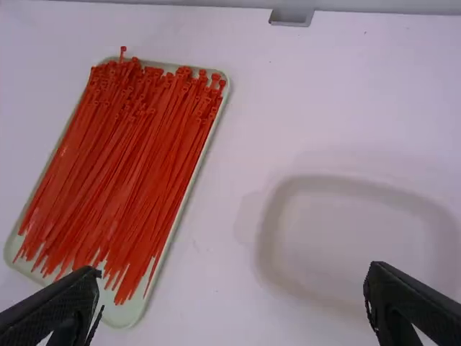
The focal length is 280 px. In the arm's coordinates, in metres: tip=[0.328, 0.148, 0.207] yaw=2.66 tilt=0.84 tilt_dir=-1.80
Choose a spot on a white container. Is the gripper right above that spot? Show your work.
White container: pixel (353, 238)
Going straight down, the gripper lands at: (293, 278)
Error right in the image ≈ 0.068 m
Error up in the image ≈ 0.040 m
Image right, in the arm's axes = (cos(yaw), sin(yaw)) = (cos(2.66), sin(2.66)) = (-0.886, 0.463)
Image up, in the arm's axes = (-sin(yaw), cos(yaw)) = (-0.463, -0.886)
Move = error right × image right + error up × image up = 0.068 × (-0.886, 0.463) + 0.040 × (-0.463, -0.886) = (-0.079, -0.004) m
Goal = tip + move = (0.328, 0.148) + (-0.079, -0.004) = (0.249, 0.144) m
Length of the move = √((-0.079)² + (-0.004)²) = 0.079 m
Lined up (within 0.02 m)? 0.079 ≥ 0.02, so no
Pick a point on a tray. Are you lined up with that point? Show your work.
Tray: pixel (133, 316)
Going straight down, the gripper lands at: (293, 278)
Error right in the image ≈ -0.198 m
Error up in the image ≈ -0.042 m
Image right, in the arm's axes = (cos(yaw), sin(yaw)) = (cos(2.66), sin(2.66)) = (-0.886, 0.463)
Image up, in the arm's axes = (-sin(yaw), cos(yaw)) = (-0.463, -0.886)
Move = error right × image right + error up × image up = -0.198 × (-0.886, 0.463) + (-0.042) × (-0.463, -0.886) = (0.195, -0.054) m
Goal = tip + move = (0.328, 0.148) + (0.195, -0.054) = (0.523, 0.094) m
Length of the move = √(0.195² + (-0.054)²) = 0.202 m
Lined up (within 0.02 m)? 0.202 ≥ 0.02, so no
